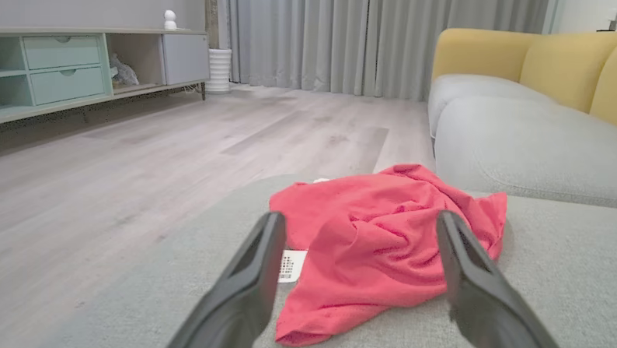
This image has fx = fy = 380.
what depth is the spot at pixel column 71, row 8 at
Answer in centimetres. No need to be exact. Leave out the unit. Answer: 234
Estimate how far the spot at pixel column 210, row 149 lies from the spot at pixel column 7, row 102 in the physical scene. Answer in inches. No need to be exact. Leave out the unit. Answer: 35
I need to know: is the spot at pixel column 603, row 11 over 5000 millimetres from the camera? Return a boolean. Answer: false
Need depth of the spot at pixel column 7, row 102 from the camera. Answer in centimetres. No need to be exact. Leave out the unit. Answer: 185
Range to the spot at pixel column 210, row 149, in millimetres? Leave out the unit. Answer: 1925
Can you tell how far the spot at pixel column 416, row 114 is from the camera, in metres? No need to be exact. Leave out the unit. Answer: 2.93
